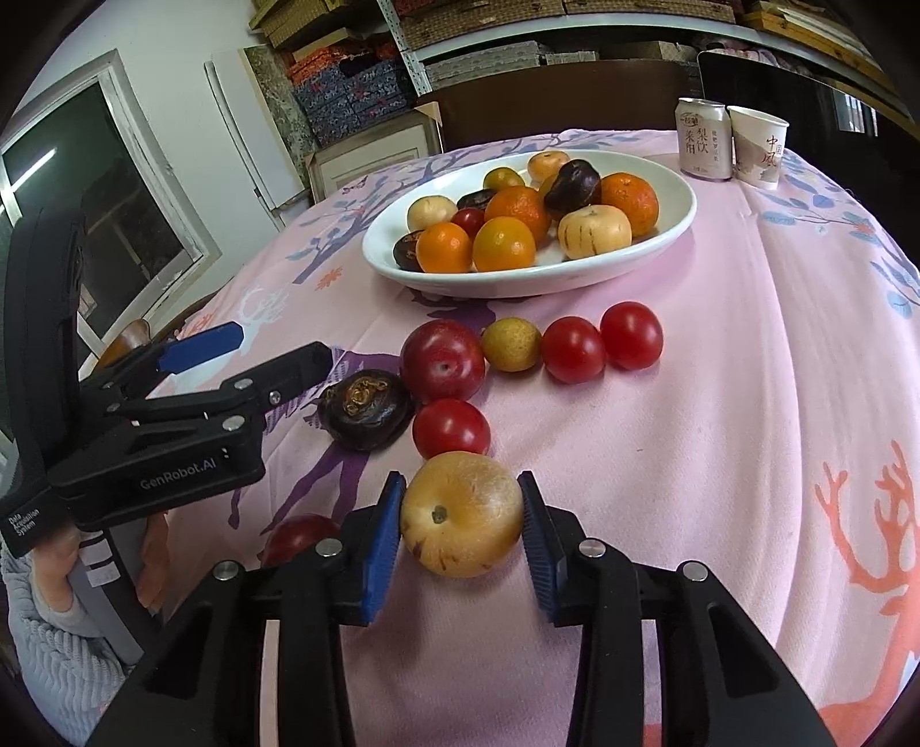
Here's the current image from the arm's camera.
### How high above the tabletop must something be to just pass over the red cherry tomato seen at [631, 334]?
23 millimeters

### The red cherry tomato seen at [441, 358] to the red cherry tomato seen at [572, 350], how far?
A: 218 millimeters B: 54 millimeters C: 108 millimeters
B

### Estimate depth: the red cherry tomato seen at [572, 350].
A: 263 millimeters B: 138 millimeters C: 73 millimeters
B

